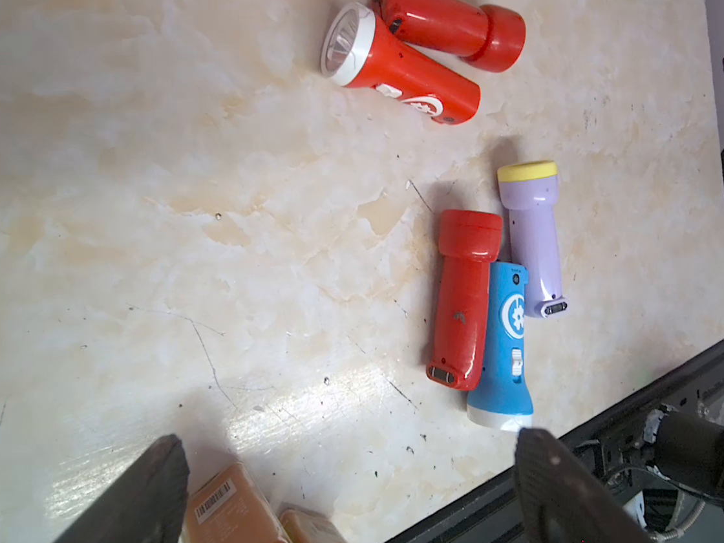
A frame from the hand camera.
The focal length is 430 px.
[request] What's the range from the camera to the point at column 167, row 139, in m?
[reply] Maybe 0.237 m.
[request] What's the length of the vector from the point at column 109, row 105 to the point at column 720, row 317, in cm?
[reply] roughly 73.5 cm
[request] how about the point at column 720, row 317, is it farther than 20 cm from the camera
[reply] Yes
